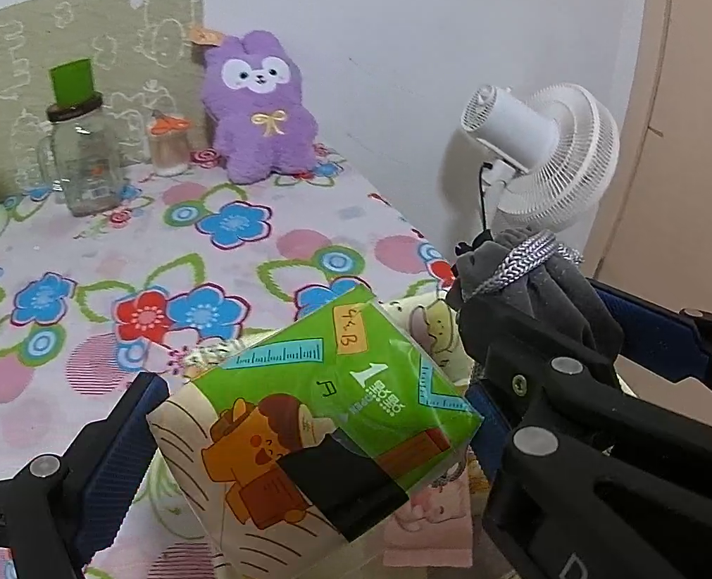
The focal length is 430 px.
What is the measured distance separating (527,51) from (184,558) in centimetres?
96.9

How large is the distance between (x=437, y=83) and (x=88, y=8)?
1.968 ft

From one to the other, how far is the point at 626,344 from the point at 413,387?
0.237ft

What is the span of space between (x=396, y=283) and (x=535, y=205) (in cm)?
41.3

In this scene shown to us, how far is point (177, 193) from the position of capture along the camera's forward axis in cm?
50.2

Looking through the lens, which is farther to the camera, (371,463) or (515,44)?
(515,44)

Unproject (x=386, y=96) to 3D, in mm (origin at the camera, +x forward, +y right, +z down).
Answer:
(699, 58, -333)

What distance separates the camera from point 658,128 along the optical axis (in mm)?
866

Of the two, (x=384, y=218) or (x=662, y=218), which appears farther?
(x=662, y=218)

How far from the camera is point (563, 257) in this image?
0.124 metres

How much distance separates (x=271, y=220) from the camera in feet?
1.504

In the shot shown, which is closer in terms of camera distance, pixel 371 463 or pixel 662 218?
pixel 371 463

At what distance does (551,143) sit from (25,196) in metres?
0.846

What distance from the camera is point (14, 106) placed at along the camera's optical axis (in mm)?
430

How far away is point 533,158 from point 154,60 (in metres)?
0.618

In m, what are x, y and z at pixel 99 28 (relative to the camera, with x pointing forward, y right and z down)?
(0.433, -0.341, -0.353)

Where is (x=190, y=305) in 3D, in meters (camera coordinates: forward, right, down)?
(0.353, -0.141, 0.015)

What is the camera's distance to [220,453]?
9.3cm

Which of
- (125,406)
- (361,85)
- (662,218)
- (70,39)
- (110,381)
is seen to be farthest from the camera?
(662,218)

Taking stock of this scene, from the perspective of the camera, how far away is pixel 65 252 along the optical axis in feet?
1.309

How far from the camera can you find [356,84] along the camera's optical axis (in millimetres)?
662

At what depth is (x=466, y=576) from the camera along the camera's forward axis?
0.192 metres

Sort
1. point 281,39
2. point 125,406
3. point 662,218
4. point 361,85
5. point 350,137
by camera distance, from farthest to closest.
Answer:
1. point 662,218
2. point 350,137
3. point 361,85
4. point 281,39
5. point 125,406
